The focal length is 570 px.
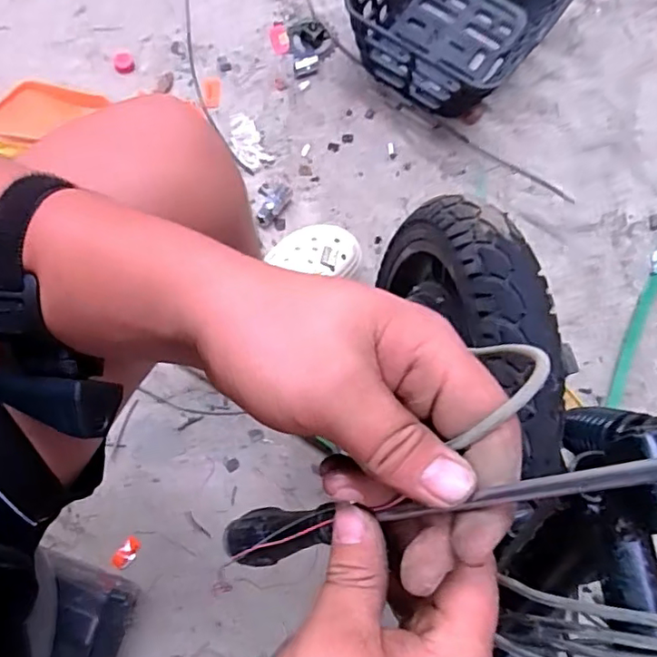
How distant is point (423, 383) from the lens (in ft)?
0.654

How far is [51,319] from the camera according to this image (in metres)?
0.244

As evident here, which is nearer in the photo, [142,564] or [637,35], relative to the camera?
[142,564]

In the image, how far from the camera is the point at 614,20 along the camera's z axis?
4.014ft

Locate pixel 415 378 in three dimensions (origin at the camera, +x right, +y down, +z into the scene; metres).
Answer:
(0.027, 0.019, 0.200)

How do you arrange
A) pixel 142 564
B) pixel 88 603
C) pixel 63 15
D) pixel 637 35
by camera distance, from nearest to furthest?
pixel 88 603 < pixel 142 564 < pixel 63 15 < pixel 637 35

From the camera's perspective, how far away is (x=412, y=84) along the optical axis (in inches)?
41.47

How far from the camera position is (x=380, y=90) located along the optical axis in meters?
1.071

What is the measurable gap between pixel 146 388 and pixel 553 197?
2.380 feet

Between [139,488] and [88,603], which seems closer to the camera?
[88,603]

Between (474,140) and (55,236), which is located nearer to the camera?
(55,236)

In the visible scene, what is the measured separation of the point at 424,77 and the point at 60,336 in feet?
3.065

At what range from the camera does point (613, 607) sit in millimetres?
201

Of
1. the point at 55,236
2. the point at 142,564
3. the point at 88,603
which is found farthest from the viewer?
the point at 142,564

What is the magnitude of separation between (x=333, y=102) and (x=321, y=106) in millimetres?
24

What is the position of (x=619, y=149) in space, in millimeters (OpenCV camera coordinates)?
(463, -274, 1117)

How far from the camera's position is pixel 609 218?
3.473ft

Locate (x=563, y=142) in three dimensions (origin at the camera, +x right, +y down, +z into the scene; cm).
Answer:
(37.2, -28.7, 110.4)

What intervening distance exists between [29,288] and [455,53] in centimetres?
104.4

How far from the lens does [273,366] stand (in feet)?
0.621

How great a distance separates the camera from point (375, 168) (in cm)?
102.5

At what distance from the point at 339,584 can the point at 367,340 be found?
0.096 m

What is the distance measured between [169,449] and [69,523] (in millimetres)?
178
